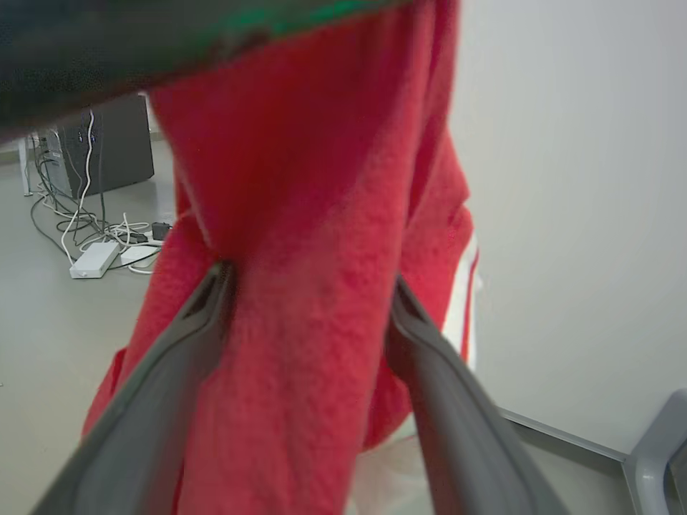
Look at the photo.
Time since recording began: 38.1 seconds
i need the depth for the spot at pixel column 640, row 91
Tell me briefly.
Somewhere near 17.1 inches.
Does the spot at pixel column 644, row 302 appear deeper in the image than the dark box @ column 117, row 143?
no
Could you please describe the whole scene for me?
A piece of red fabric hangs close to the camera, between two blurry grey gripper fingers, with a dark green-tinged object across the top. Behind it on the left, a dark boxy object stands on a grey floor beside a tangle of cables. A plain pale surface fills the right side, with part of a grey curved object at the lower right edge.
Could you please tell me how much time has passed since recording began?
38.1 seconds
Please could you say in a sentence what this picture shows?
The picture shows a close view of red cloth between two gripper fingers, in a room with a grey floor and some cables in the background.
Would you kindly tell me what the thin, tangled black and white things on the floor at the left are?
They are cables.
